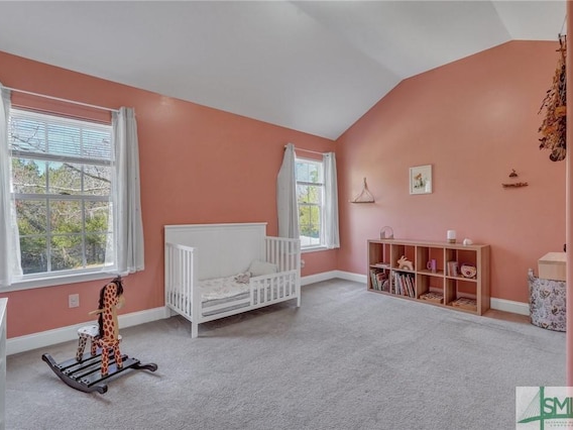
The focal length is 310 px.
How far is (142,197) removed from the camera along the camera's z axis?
3.22 m

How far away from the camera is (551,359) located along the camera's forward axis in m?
2.27

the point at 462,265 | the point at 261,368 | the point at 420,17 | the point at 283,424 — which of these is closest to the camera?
the point at 283,424

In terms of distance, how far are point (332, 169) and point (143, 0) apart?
11.1 feet

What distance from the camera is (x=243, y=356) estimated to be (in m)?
2.45

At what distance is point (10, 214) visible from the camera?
2.52m

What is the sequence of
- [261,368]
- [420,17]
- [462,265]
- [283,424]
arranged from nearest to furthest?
[283,424] → [261,368] → [420,17] → [462,265]

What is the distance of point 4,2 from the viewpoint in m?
2.21

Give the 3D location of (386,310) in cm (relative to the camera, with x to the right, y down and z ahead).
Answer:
(118, 111, 352)

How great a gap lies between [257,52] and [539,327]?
3.92m

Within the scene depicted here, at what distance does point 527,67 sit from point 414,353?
10.7ft

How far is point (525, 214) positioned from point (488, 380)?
2098 mm

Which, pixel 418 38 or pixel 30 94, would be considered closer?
pixel 30 94

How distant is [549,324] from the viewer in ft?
9.38

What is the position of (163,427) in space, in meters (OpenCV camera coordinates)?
(-0.66, 1.14, 1.66)

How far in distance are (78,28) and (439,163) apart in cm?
404

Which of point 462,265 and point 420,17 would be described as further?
point 462,265

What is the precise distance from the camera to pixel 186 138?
11.6ft

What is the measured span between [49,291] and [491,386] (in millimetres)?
3523

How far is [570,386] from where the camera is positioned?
0.98 meters

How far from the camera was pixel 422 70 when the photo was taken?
159 inches

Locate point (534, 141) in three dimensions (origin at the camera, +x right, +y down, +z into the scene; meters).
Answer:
(2.68, -0.79, 3.20)

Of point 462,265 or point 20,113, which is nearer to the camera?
point 20,113
